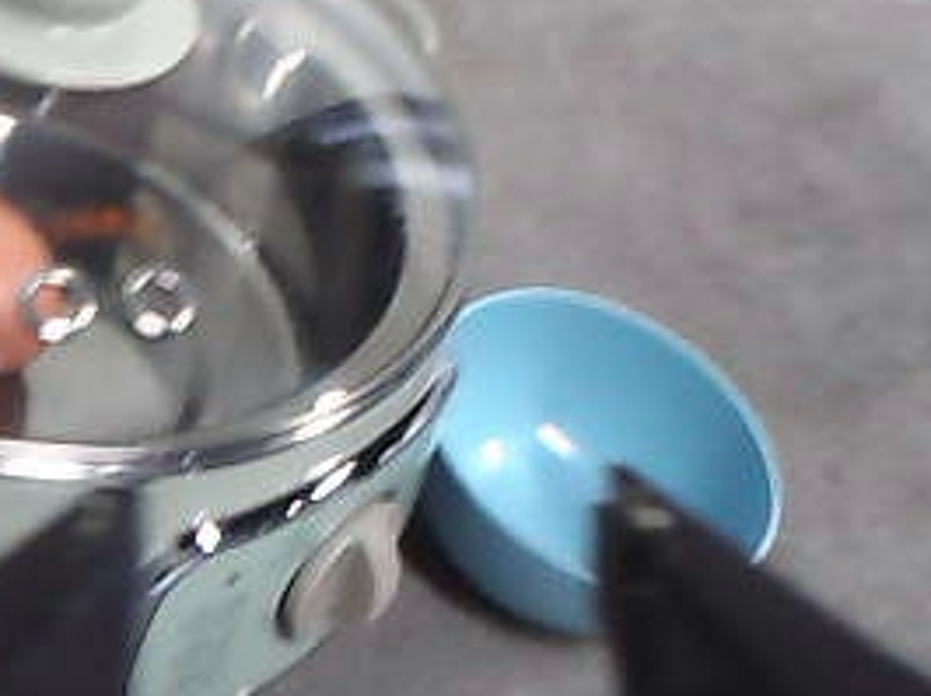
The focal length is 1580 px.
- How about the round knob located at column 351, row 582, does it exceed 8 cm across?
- no
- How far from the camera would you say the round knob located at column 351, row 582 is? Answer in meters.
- 0.377 m
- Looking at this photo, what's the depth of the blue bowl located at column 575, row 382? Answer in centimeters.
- 53.9 cm
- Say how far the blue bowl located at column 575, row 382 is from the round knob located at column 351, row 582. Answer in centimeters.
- 18.0 cm
